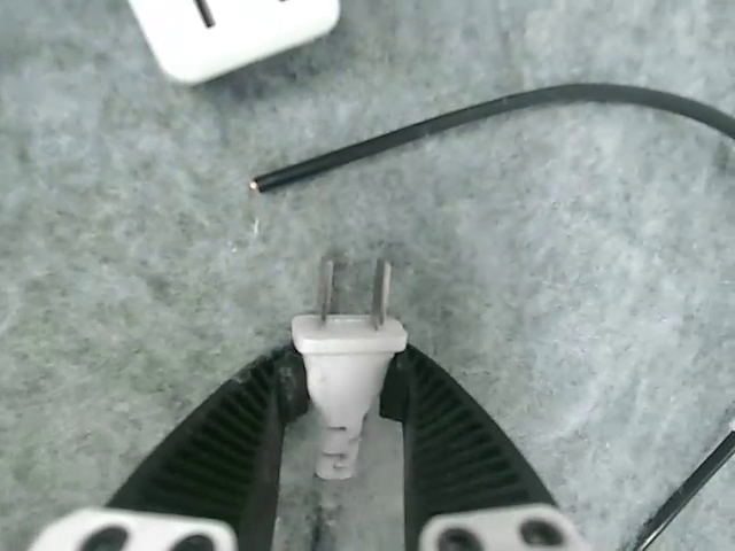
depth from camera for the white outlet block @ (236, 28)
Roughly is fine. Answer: 3 inches
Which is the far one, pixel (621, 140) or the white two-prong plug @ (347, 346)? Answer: pixel (621, 140)
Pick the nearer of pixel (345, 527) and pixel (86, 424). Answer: pixel (86, 424)
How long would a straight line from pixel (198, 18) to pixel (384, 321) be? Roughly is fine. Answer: 3 inches
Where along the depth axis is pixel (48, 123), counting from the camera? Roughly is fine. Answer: 4 inches
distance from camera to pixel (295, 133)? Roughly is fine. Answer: 4 inches
